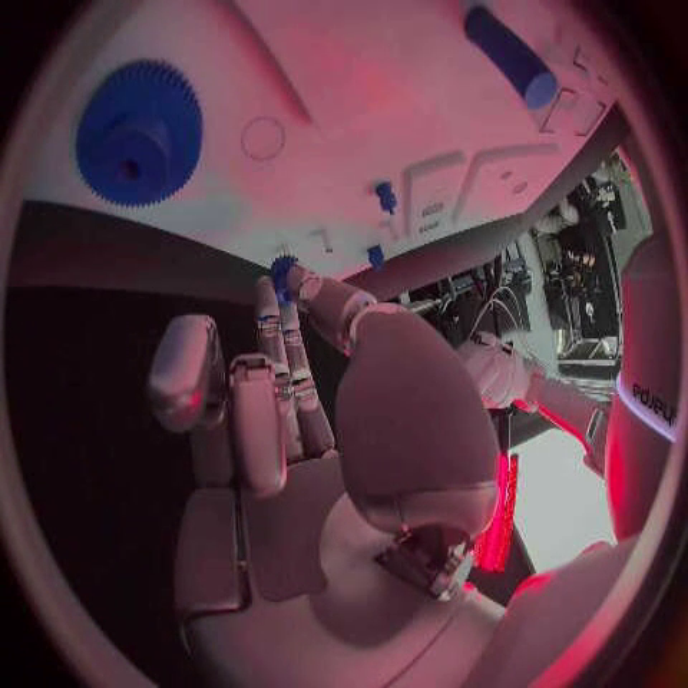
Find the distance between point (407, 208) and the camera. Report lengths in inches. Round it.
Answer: Approximately 7 inches.
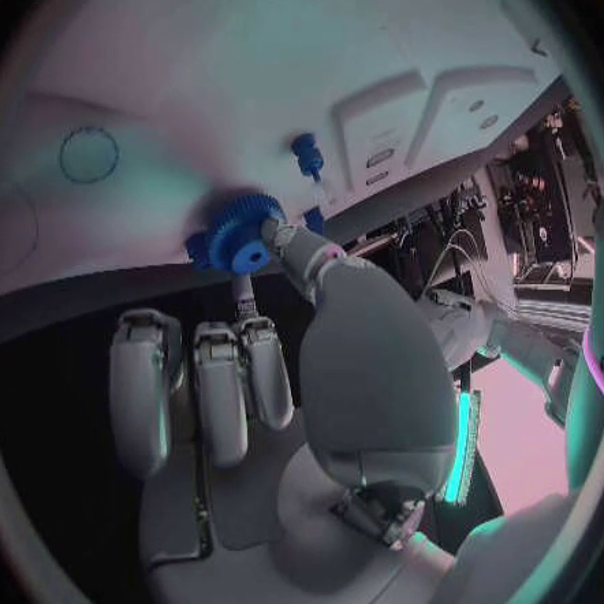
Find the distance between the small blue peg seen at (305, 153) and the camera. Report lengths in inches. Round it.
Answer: Approximately 4 inches.
